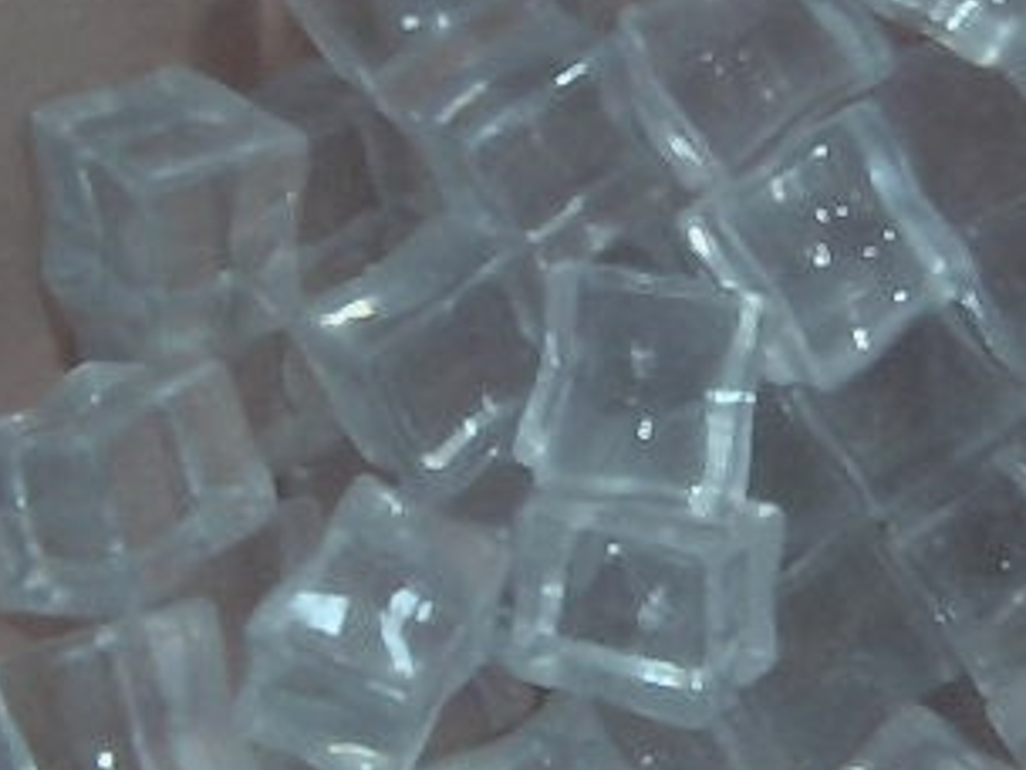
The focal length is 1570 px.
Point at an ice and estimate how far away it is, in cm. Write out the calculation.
Position in the image: (99, 494)
Edge pixels: (61, 378), (151, 604)
Apparent span = sqrt((151 - 61)^2 + (604 - 378)^2) = 243 px
True span ≈ 2.5 cm
Depth = focal length * true span / apparent span = 1570 * 2.5 / 243 = 16.2 cm
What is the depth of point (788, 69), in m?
0.170
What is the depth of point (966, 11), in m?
0.162
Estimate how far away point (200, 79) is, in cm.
16.4
